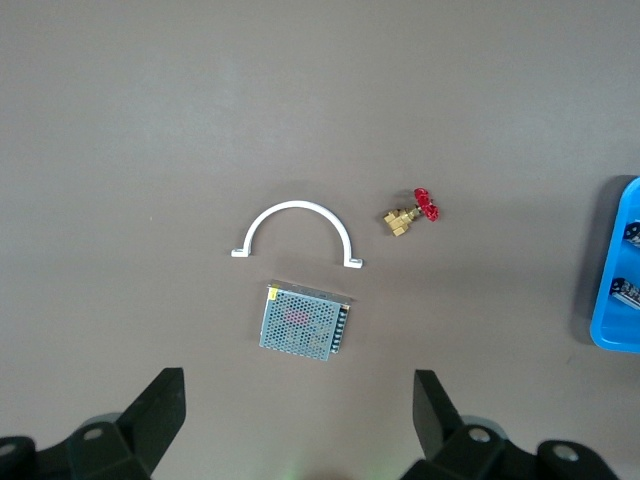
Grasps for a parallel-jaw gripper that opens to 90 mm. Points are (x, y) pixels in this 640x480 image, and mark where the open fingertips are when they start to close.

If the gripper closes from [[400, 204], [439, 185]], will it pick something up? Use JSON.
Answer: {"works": true}

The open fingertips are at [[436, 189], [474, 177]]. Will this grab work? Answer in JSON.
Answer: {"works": false, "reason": "misses"}

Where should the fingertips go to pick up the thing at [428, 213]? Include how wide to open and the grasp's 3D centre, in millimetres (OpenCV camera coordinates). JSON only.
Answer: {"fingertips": [[414, 178], [431, 227]], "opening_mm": 75, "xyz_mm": [146, -60, 566]}

